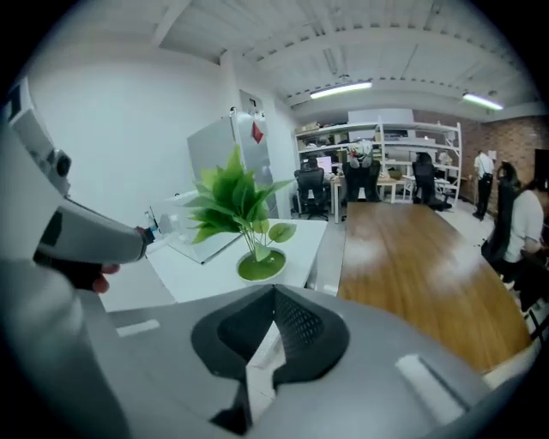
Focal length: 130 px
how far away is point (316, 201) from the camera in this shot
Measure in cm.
The range from the camera to point (316, 201) is 212.7 cm.
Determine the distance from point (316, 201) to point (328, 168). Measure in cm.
A straight line from point (316, 201) to point (328, 168) would be 85.1 cm long.
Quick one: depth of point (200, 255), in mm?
From the lens, point (200, 255) is about 416 mm away.
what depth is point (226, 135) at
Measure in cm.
Along the camera's viewing axis, point (226, 135) is 76.0 cm out.
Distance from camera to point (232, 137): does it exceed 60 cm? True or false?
true
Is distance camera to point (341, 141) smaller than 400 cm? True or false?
true
